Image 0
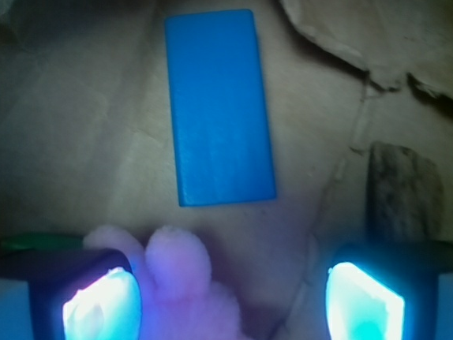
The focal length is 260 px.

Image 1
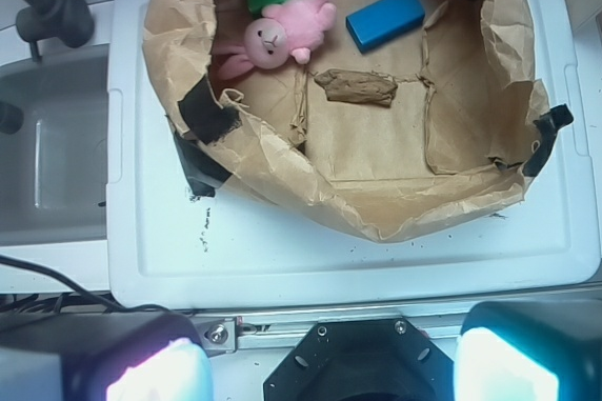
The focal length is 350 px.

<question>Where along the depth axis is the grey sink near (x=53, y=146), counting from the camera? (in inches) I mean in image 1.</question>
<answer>12.5</answer>
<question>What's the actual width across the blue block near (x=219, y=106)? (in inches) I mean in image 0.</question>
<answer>1.1</answer>
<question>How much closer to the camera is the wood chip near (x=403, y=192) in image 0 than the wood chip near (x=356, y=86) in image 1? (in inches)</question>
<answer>8.2</answer>
